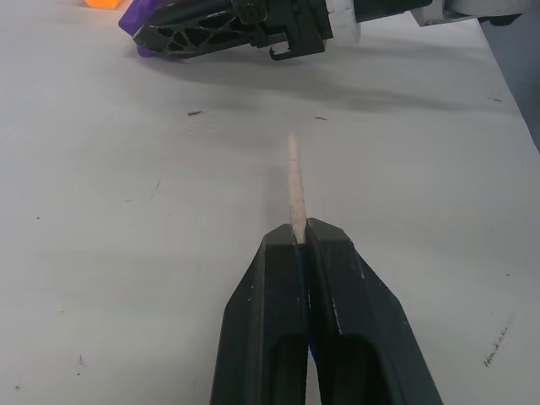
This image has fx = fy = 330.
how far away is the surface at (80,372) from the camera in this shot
Estimated at 10.1 cm.

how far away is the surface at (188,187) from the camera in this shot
Estimated at 14.3 cm.

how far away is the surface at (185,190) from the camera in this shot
Estimated at 14.2 cm.

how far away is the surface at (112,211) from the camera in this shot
Estimated at 13.6 cm.

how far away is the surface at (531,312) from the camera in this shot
Estimated at 11.4 cm.

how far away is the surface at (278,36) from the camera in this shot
Estimated at 16.5 cm.

